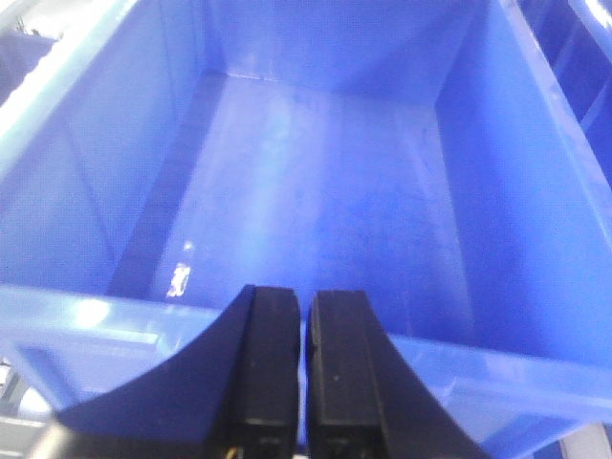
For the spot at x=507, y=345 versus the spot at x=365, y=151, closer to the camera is the spot at x=507, y=345.
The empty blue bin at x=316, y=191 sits 48.9 cm from the camera.
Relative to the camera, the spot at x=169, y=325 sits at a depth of 19.4 cm.
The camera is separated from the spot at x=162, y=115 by 47.2 cm.
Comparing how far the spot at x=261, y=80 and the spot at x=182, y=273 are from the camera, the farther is the spot at x=261, y=80.
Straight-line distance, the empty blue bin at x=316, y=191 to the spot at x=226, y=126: 13.8 cm.
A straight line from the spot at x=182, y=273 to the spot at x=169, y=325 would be 21.3 cm long.
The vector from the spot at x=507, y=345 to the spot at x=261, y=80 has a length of 42.4 cm.
